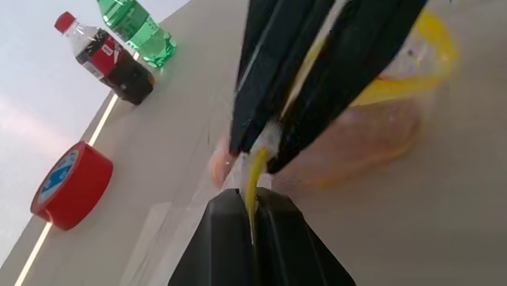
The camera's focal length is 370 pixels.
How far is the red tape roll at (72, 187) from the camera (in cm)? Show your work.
Physical size ≈ 10.2 cm
Edge pixels: (49, 221), (97, 151)
Size in the image = √((97 - 49)² + (221 - 151)²) = 85 px
Depth = focal length × physical size / size in the image = 370 × 10.2 / 85 = 44.4 cm
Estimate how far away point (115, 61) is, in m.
0.509
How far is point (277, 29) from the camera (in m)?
0.088
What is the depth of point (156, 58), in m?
0.580
